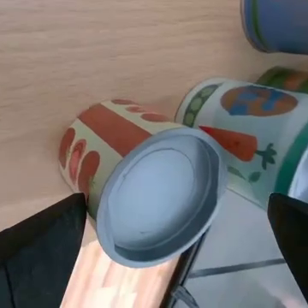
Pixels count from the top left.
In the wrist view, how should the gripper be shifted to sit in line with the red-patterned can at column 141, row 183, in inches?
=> Left: 0.6in, then up: 0.2in.
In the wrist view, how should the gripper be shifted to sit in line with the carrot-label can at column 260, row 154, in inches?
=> Right: 1.5in, then up: 0.5in.
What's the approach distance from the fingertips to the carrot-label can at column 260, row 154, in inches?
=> 0.9in.
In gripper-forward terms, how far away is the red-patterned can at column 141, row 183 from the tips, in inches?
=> 0.3in.
